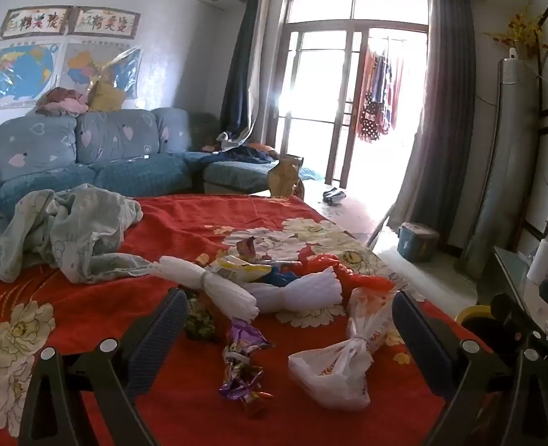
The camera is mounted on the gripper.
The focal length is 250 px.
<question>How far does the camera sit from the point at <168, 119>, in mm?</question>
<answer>2589mm</answer>
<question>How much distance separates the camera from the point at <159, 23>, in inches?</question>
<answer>84.8in</answer>
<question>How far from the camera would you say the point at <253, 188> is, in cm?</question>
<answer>190.1cm</answer>
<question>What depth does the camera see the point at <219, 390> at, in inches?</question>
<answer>7.3in</answer>
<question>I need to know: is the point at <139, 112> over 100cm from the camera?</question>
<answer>yes</answer>
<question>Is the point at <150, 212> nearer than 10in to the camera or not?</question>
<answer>no</answer>
